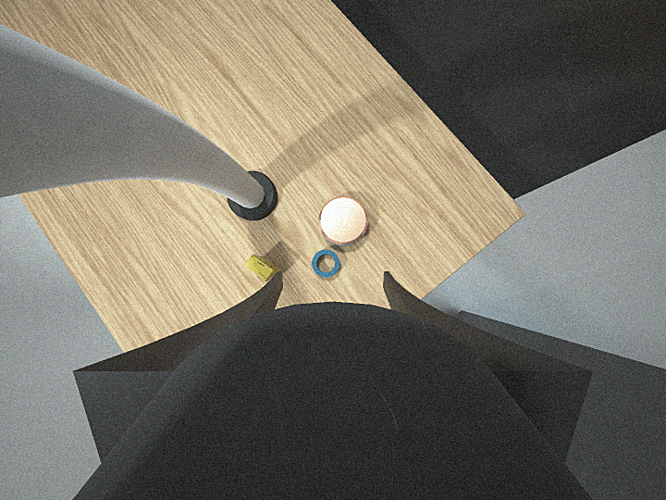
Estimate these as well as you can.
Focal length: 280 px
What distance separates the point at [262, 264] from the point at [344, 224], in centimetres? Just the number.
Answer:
15.2
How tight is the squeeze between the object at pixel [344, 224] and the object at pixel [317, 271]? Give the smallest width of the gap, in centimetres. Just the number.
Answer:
1.2
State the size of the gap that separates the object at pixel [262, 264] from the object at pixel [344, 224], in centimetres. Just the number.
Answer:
9.9
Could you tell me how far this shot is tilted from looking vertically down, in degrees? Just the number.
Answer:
6
